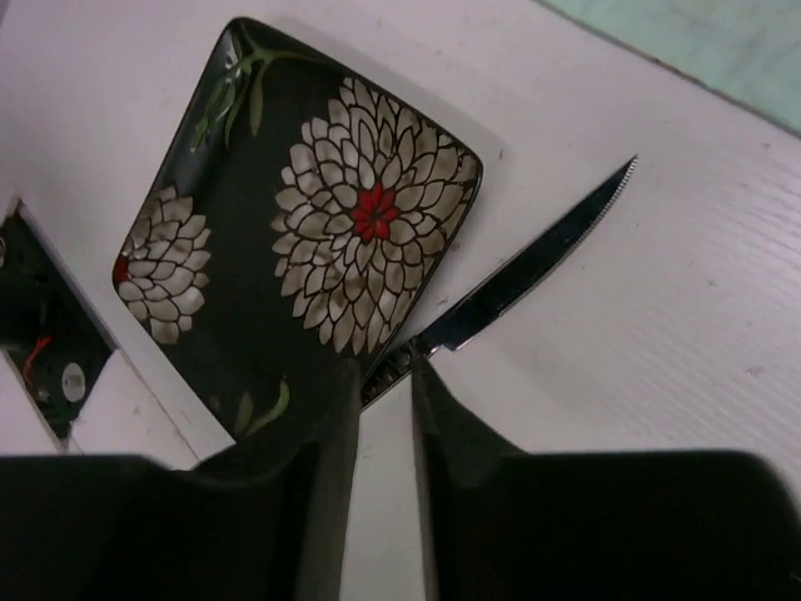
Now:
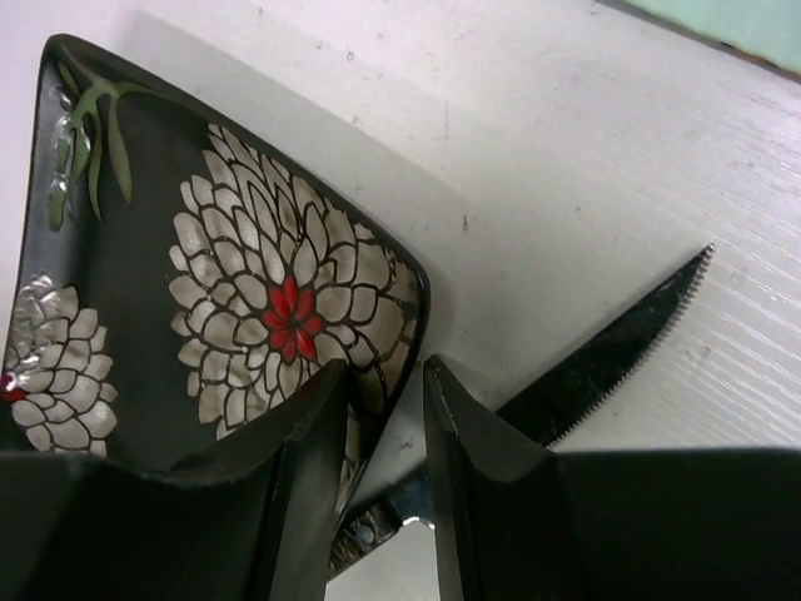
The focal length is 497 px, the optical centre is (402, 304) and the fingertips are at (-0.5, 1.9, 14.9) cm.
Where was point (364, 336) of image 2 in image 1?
[429, 214]
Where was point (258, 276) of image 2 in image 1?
[352, 185]
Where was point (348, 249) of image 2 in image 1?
[429, 157]
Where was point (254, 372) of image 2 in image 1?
[336, 252]
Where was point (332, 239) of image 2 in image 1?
[417, 152]
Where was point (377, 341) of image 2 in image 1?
[440, 213]
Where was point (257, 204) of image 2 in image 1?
[362, 135]
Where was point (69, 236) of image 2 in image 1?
[202, 156]
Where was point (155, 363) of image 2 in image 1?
[249, 257]
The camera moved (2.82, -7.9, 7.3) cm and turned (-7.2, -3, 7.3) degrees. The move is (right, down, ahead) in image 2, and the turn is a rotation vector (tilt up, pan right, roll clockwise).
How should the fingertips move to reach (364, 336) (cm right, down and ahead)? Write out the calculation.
Match in image 1: (429, 214)
Lens distortion: small
Without the rotation = (429, 214) rotated by (7.2, 3, -7.3) degrees = (440, 143)
Parallax in y = 143 − 336 = -193 px
Pixels from centre = 143 − 304 = -161 px
Depth = (focal length × move down − pixels from centre × move ahead) ÷ parallax = (497 × (-7.9) − (-161) × 7.3) ÷ (-193) = (-3926.3 − (-1175.3)) ÷ (-193) = -2751 ÷ (-193) = 14.3 cm
Right of the camera = (x − centre x) × depth ÷ focal length = (364 − 402) × 14.3 ÷ 497 = -1.1 cm
Down from the camera = (y − centre y) × depth ÷ focal length = (336 − 304) × 14.3 ÷ 497 = 0.9 cm
From the fingertips = (right, down, depth) − fingertips = (-1.1, 0.9, 14.3) − (-0.5, 1.9, 14.9) = (-0.6, -1.0, -0.6) cm
Is that point where the fingertips would close? maybe
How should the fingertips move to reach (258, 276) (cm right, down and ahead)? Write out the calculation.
Match in image 1: (352, 185)
Lens distortion: small
Without the rotation = (352, 185) rotated by (7.2, 3, -7.3) degrees = (357, 123)
Parallax in y = 123 − 276 = -153 px
Pixels from centre = 123 − 304 = -181 px
Depth = (focal length × move down − pixels from centre × move ahead) ÷ parallax = (497 × (-7.9) − (-181) × 7.3) ÷ (-153) = (-3926.3 − (-1321.3)) ÷ (-153) = -2605 ÷ (-153) = 17.0 cm
Right of the camera = (x − centre x) × depth ÷ focal length = (258 − 402) × 17.0 ÷ 497 = -4.9 cm
Down from the camera = (y − centre y) × depth ÷ focal length = (276 − 304) × 17.0 ÷ 497 = -1.0 cm
From the fingertips = (right, down, depth) − fingertips = (-4.9, -1.0, 17.0) − (-0.5, 1.9, 14.9) = (-4.4, -2.9, 2.1) cm
Is that point where the fingertips would close? no
